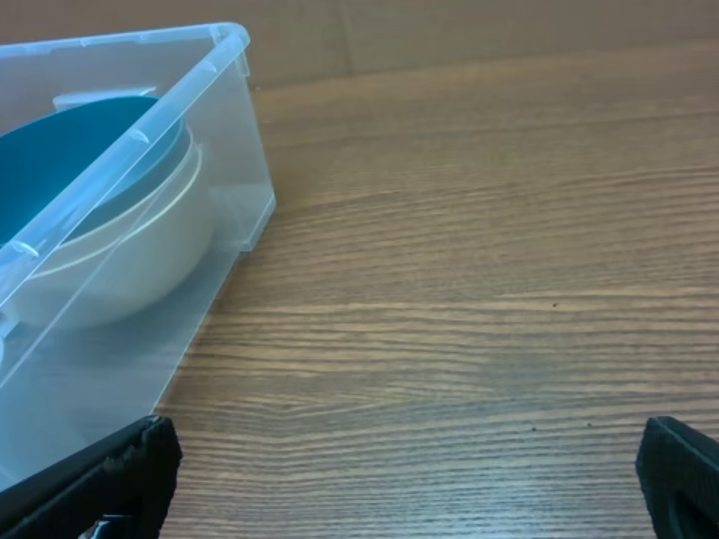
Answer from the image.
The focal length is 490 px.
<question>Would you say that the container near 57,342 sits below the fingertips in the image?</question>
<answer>No.</answer>
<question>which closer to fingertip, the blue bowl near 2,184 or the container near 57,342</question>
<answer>From the fingertips, the nearer of the blue bowl and the container near 57,342 is the container.</answer>
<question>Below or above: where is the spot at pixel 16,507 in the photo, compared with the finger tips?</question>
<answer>The spot at pixel 16,507 appears below the finger tips in the photo.</answer>
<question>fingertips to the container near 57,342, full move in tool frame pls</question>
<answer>Using the gripper's own axes, the move from the fingertips to the container near 57,342 is 151 mm left, 46 mm down and 105 mm forward.</answer>
